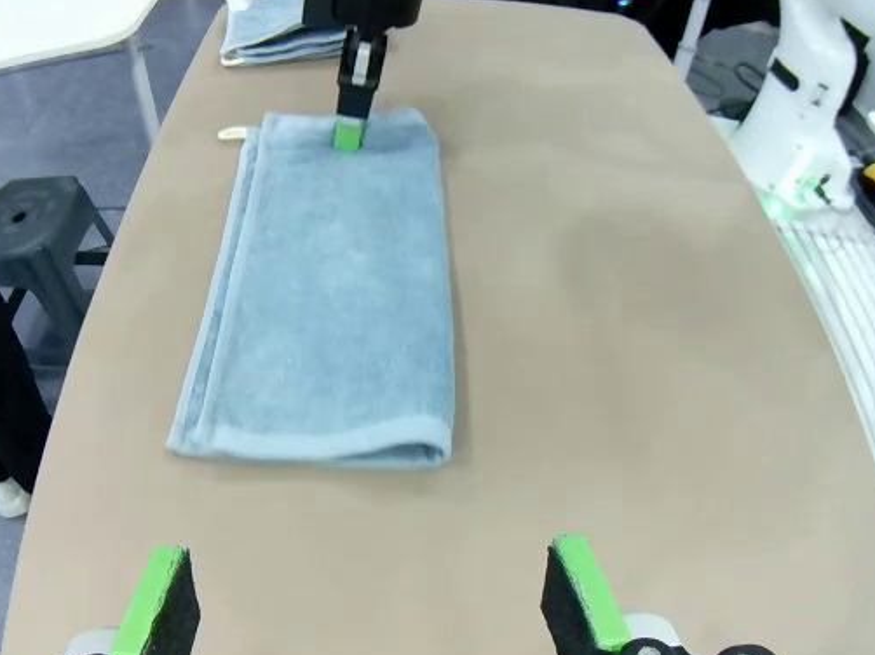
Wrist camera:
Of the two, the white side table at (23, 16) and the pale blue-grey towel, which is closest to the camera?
The pale blue-grey towel is in front.
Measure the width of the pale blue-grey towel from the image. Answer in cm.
17.5 centimeters, roughly.
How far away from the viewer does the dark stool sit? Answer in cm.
Estimated at 117.2 centimeters.
